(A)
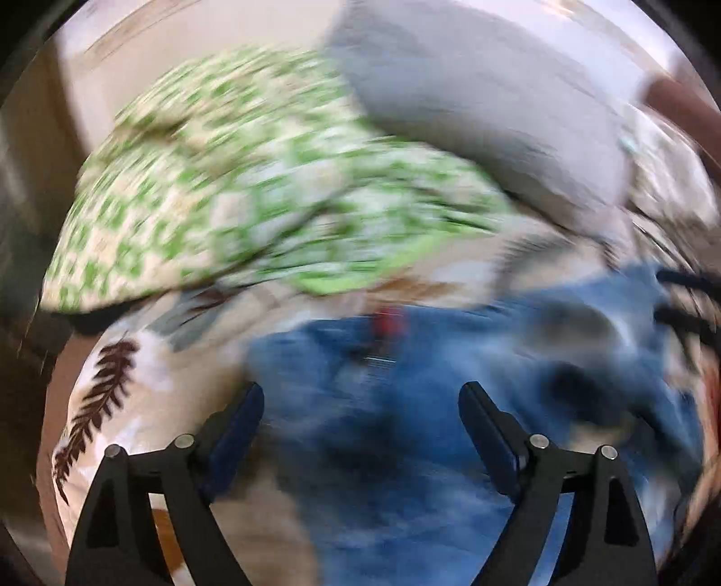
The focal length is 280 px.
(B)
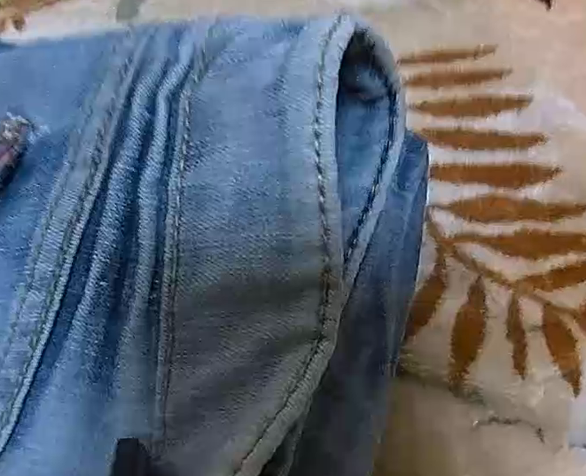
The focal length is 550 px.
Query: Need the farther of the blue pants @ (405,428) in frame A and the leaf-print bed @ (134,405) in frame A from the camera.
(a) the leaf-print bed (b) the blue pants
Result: (a) the leaf-print bed
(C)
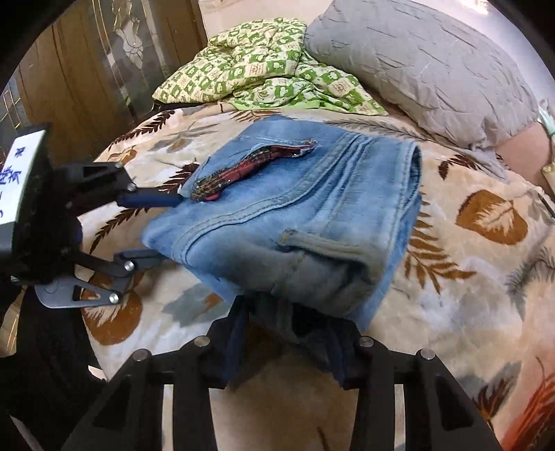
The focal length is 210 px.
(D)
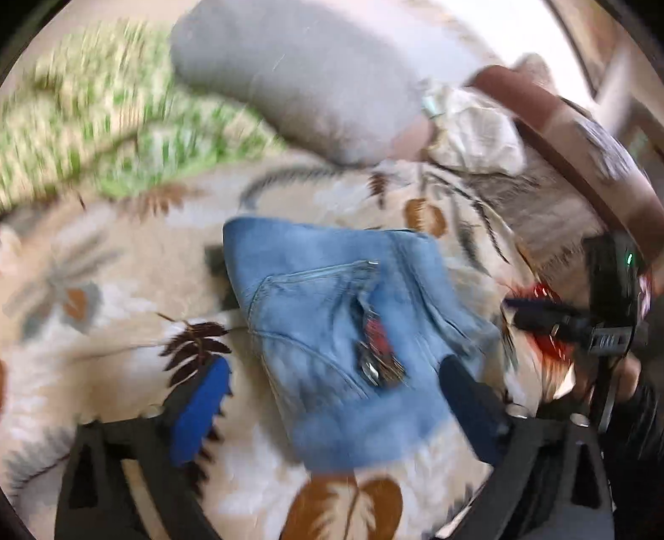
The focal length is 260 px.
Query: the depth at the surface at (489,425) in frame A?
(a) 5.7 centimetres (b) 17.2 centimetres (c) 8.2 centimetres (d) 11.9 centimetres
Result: (c) 8.2 centimetres
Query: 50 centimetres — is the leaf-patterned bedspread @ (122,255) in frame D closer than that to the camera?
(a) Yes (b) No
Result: (a) Yes
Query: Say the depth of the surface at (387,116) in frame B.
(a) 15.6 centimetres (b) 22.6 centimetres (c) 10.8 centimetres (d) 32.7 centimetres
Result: (a) 15.6 centimetres
